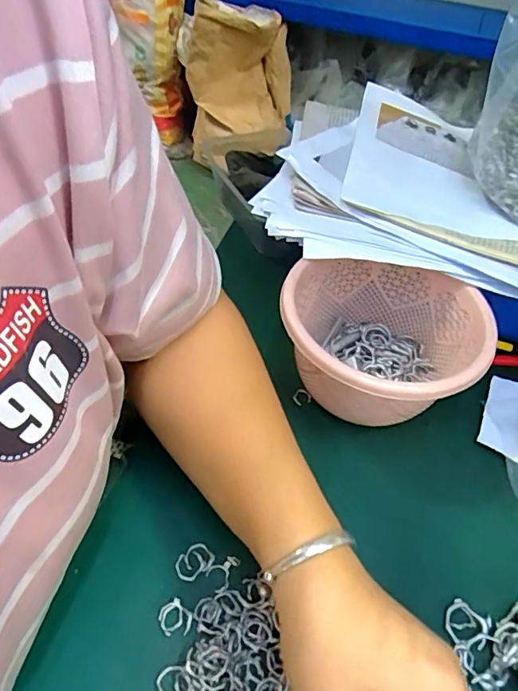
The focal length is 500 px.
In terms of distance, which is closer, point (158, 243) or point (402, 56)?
point (158, 243)

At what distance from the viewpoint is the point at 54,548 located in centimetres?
23.0

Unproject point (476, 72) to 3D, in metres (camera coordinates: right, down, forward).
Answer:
(0.867, -1.090, 1.981)

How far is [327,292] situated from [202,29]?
179.0 cm

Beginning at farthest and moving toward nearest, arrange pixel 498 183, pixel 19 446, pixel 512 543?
pixel 498 183
pixel 512 543
pixel 19 446

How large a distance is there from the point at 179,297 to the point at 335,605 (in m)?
0.164

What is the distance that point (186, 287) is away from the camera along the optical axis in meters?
0.265

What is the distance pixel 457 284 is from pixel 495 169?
11.1 cm

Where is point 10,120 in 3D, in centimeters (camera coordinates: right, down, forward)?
(-7.7, -7.0, 15.4)

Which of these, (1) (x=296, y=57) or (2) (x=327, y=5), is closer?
(2) (x=327, y=5)

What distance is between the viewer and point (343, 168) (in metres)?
0.455

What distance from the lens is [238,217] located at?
529 millimetres

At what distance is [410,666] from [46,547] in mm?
162

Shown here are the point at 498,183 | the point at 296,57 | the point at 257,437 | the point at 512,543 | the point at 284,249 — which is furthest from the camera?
the point at 296,57

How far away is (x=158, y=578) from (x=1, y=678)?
10.1 cm

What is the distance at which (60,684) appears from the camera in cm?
26.7

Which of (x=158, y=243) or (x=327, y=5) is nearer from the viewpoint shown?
(x=158, y=243)

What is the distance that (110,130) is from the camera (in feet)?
0.596

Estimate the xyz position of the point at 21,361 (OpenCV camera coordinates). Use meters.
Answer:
(-0.089, 0.006, 0.185)

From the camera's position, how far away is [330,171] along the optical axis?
0.452m

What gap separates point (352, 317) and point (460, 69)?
6.616 ft

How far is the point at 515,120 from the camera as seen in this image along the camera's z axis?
45.0 cm

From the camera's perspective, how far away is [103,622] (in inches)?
11.39
